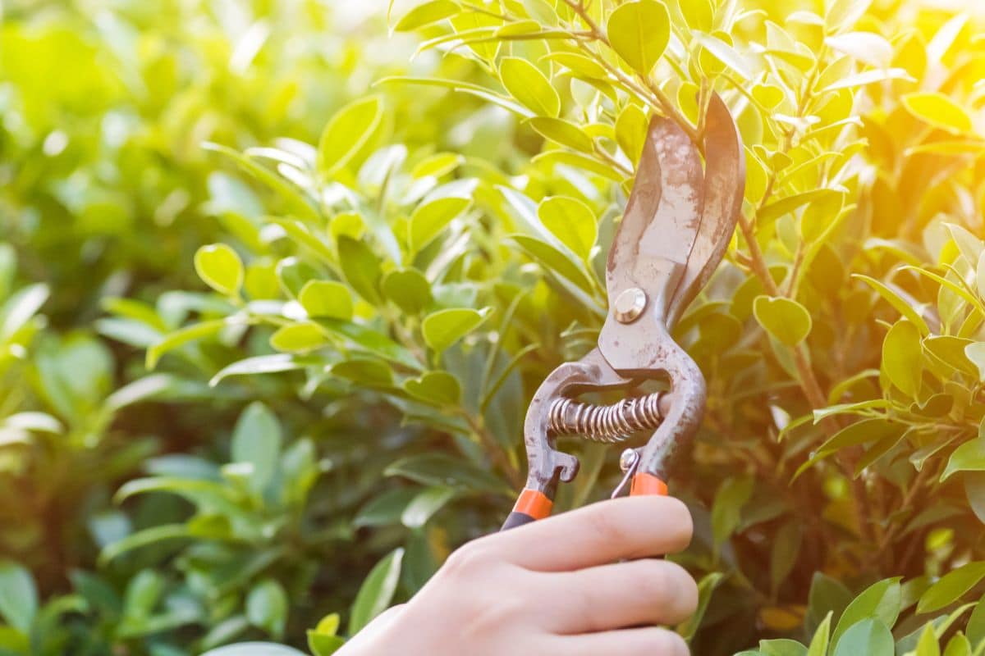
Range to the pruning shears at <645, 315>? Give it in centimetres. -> Its depth is about 41.6 centimetres.
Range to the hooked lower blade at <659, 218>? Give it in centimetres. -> Its depth is about 42.5 centimetres.
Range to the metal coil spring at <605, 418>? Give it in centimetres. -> Its depth is about 40.1 centimetres.
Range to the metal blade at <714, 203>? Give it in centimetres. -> Its depth is about 40.8 centimetres.
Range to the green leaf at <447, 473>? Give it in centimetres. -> Its depth is about 51.7 centimetres.
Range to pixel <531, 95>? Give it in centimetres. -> Its depth is about 44.1 centimetres.
